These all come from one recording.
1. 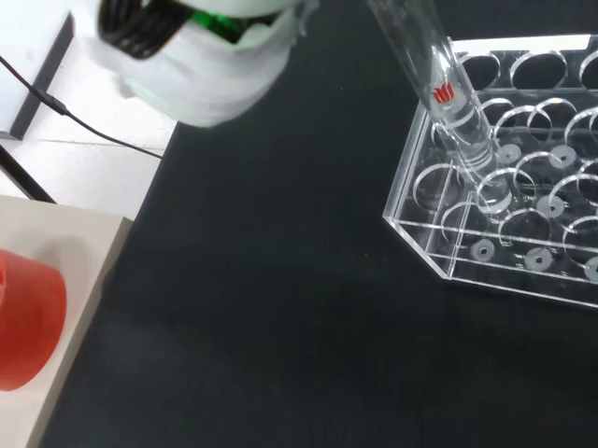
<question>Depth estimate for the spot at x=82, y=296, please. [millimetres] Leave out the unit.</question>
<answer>405</answer>
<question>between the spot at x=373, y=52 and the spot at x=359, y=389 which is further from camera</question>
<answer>spot at x=373, y=52</answer>
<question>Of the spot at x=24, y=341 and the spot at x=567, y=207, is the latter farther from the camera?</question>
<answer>No</answer>
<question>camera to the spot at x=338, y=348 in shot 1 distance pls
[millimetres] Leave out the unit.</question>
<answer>287</answer>
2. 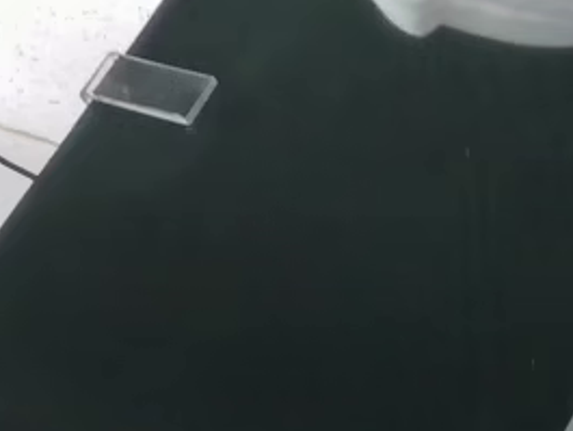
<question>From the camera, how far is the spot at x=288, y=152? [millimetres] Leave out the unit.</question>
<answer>381</answer>
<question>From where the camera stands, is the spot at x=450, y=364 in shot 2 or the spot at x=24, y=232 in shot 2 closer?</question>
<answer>spot at x=450, y=364 in shot 2</answer>
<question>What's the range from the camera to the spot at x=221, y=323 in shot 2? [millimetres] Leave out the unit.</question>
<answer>356</answer>
